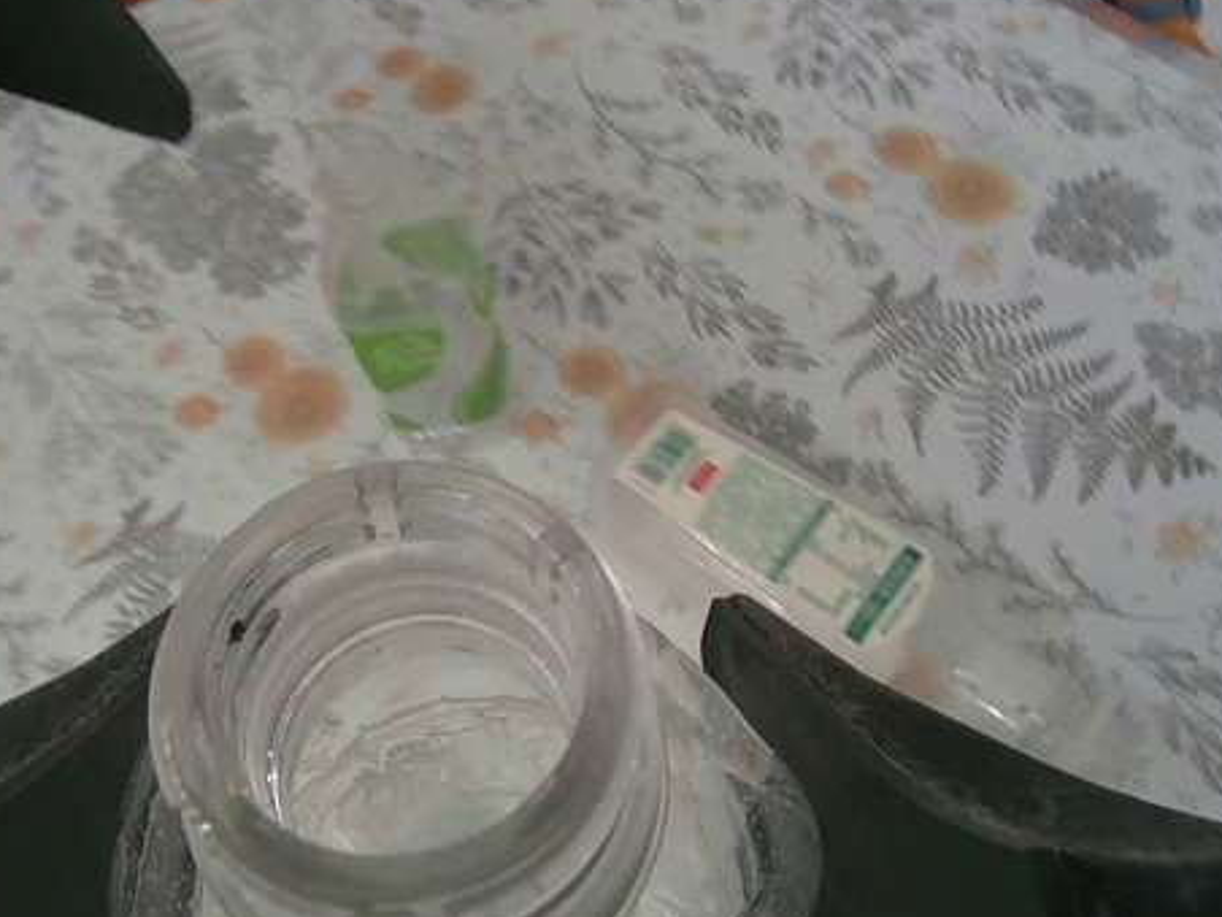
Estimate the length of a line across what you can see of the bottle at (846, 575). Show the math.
True size ~ 21.0 cm
Opposite edges: (607, 460), (1126, 710)
Size in pixels = sqrt((1126 - 607)**2 + (710 - 460)**2) = 576 px
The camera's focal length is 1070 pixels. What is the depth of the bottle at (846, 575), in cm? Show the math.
Distance = focal length * true size / size in pixels = 1070 * 21.0 / 576 = 39.0 cm
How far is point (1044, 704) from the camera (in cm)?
34.0
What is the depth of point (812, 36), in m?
0.583
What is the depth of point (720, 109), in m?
0.569
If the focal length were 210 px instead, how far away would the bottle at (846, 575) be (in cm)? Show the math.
Distance = focal length * true size / size in pixels = 210 * 21.0 / 576 = 7.7 cm
